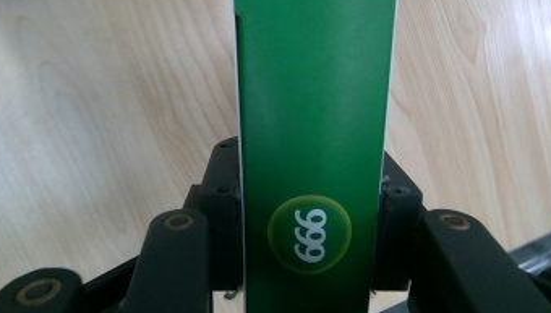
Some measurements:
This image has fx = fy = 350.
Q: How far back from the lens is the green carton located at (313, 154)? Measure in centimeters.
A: about 7.1 cm
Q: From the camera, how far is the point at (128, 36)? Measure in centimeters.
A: about 22.5 cm
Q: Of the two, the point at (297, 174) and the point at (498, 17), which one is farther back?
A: the point at (498, 17)
